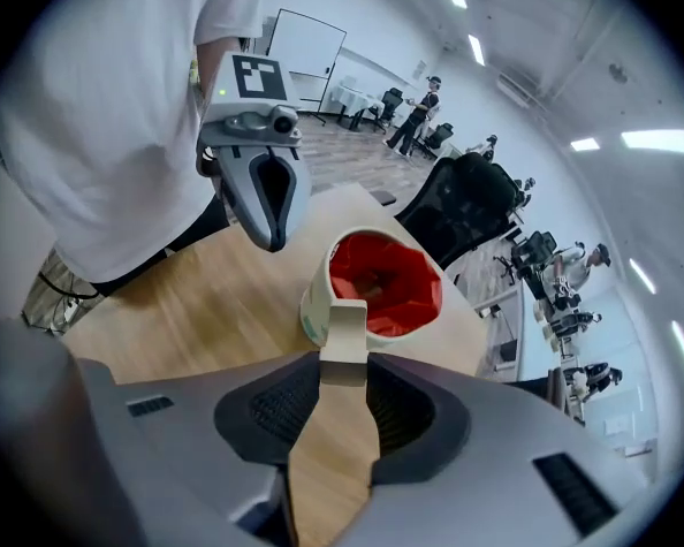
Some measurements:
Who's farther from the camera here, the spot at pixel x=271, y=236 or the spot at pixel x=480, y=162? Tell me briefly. That's the spot at pixel x=480, y=162.
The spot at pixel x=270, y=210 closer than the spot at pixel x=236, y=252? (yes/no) yes
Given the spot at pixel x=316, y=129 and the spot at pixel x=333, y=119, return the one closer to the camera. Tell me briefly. The spot at pixel x=316, y=129 is in front.
